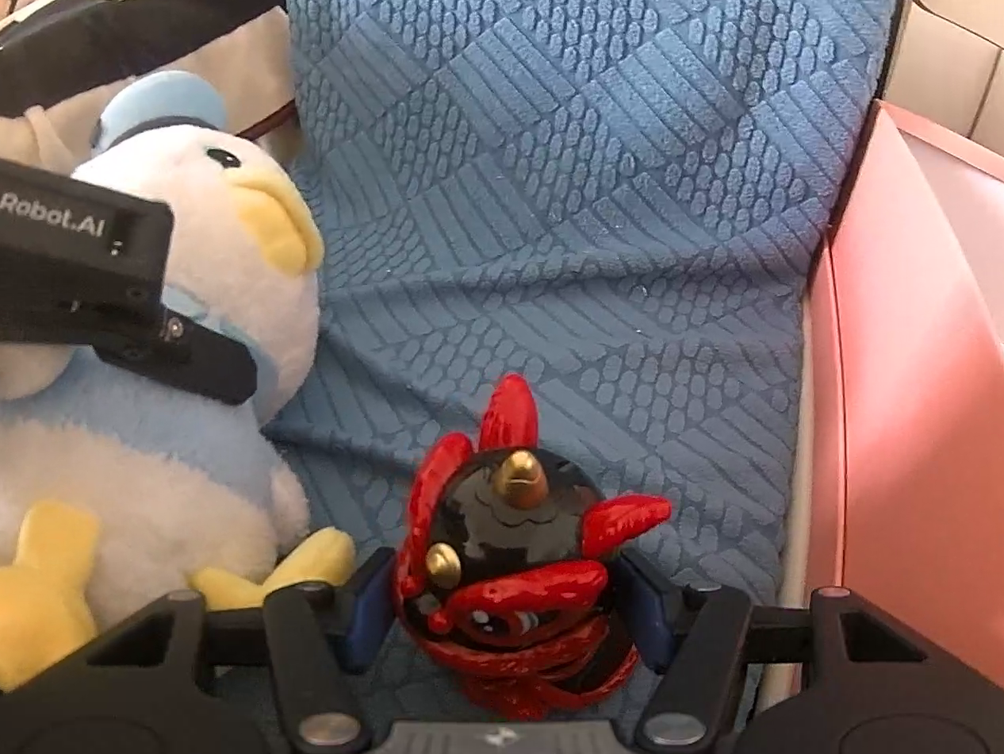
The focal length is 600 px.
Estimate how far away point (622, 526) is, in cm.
11.6
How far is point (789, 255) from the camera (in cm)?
30.3
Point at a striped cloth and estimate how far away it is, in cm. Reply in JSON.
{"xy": [68, 40], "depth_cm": 22.8}
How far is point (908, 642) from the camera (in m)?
0.068
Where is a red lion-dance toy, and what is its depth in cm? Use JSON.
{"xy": [500, 588], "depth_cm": 11.0}
